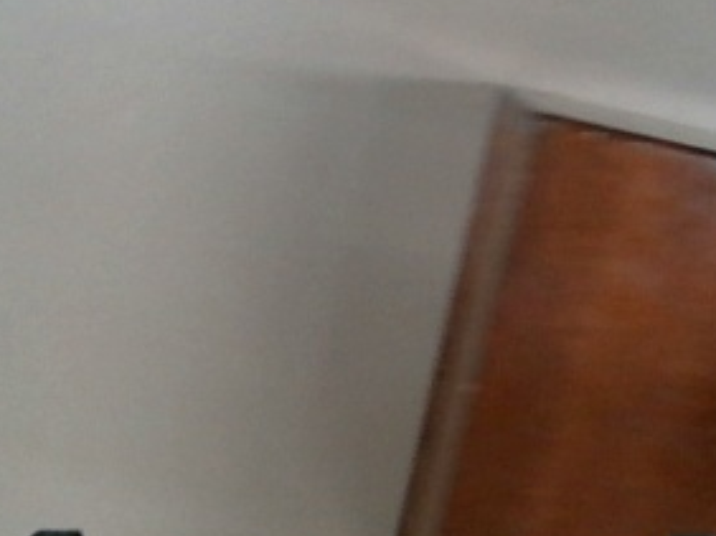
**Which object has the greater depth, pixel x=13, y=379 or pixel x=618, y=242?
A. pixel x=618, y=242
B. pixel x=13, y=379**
B

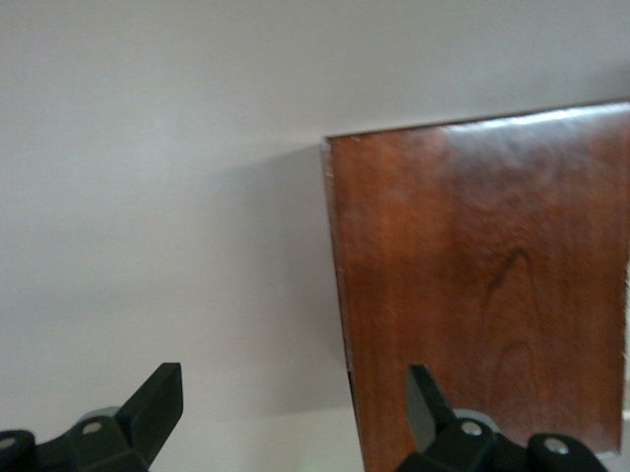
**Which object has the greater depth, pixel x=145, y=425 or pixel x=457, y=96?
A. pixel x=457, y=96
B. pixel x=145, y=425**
A

